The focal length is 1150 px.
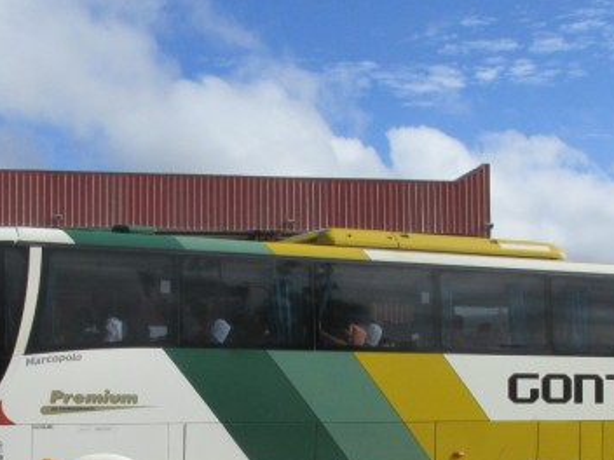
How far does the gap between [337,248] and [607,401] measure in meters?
3.84

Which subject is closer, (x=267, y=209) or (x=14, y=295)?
(x=14, y=295)

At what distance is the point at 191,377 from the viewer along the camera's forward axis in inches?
443

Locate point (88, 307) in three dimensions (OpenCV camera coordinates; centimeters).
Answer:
(-206, 73, 1088)

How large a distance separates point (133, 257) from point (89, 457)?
194 cm

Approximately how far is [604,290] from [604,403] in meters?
1.32

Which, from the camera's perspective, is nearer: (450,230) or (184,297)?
(184,297)

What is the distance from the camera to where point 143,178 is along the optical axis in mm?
29857

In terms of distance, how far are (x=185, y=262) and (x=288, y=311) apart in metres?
1.20

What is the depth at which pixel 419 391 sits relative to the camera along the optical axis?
40.5 feet

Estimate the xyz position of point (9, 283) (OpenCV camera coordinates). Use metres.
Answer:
(-2.72, 0.49, 10.60)

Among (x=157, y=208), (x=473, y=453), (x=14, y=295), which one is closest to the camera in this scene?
(x=14, y=295)

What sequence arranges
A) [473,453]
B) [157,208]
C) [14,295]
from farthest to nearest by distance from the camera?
1. [157,208]
2. [473,453]
3. [14,295]

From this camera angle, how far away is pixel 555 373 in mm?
13073

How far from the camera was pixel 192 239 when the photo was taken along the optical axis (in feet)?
38.0

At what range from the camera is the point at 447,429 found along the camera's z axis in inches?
490

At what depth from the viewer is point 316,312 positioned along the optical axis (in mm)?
11910

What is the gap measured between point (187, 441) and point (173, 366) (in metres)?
0.74

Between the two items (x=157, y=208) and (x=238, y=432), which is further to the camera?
(x=157, y=208)

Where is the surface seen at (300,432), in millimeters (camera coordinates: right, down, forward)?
(-62, 2071, 11713)

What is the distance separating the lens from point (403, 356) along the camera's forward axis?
40.3 feet

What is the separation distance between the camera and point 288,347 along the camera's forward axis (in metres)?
11.8

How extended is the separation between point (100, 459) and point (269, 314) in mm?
2222
